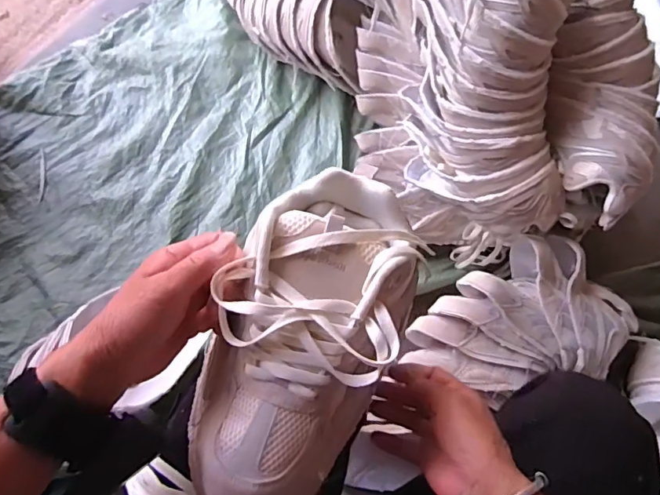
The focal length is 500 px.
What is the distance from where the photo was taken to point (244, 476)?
314mm

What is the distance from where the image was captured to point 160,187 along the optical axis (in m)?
0.899

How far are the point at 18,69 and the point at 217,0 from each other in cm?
40.7

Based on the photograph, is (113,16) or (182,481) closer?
(182,481)

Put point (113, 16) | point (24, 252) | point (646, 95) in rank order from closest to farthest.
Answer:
point (646, 95)
point (24, 252)
point (113, 16)

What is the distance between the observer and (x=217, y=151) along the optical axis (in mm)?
931

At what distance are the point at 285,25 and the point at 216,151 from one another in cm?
25.2

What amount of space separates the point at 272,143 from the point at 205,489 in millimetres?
711

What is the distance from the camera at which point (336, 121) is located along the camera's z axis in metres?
0.964

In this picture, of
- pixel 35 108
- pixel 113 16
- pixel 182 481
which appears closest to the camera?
pixel 182 481

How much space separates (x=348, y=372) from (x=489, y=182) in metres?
0.437

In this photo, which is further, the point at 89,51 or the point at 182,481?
the point at 89,51

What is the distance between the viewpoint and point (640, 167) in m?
0.663

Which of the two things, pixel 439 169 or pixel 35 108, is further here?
pixel 35 108

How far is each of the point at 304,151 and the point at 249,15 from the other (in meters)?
0.271

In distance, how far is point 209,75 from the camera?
985mm

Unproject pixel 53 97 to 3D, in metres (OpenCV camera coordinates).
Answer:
(-0.514, -0.277, 0.948)

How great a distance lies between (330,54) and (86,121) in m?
0.468

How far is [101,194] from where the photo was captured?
892 mm

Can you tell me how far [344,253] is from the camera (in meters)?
0.328

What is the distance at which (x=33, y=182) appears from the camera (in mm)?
886

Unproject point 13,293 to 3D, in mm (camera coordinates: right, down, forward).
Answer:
(-510, 76, 808)

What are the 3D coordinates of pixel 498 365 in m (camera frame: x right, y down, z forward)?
(0.233, 0.164, 0.676)
